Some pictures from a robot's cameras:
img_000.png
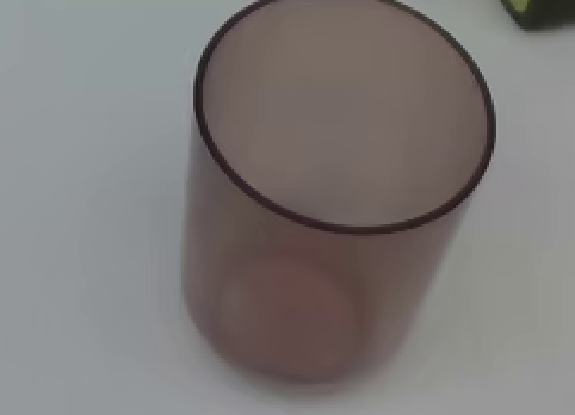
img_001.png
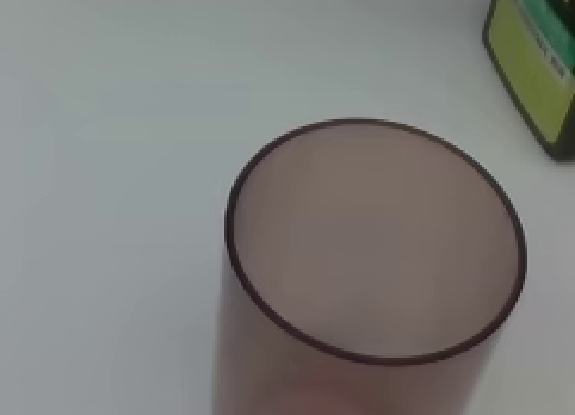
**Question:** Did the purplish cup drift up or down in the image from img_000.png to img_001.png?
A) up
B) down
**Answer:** B)

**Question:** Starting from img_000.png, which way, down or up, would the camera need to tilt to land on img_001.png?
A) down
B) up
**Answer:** B)

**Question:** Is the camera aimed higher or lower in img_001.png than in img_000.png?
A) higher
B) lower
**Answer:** A)

